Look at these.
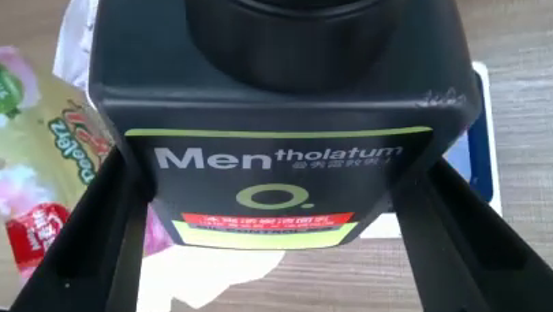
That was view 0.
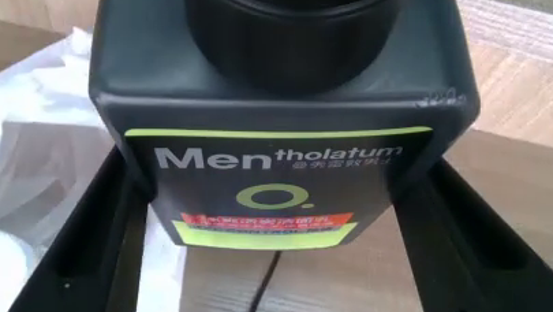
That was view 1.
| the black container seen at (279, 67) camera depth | 2.6 inches |
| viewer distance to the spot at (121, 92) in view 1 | 2.7 inches |
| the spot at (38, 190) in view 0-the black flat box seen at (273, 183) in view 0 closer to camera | the black flat box seen at (273, 183) in view 0 |
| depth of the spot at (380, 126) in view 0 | 3.0 inches |
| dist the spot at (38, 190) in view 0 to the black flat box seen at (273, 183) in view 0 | 7.8 inches |
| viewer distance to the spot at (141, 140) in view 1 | 3.1 inches |
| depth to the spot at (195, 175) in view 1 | 3.7 inches |
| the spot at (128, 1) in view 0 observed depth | 2.9 inches |
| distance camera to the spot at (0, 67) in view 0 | 10.6 inches |
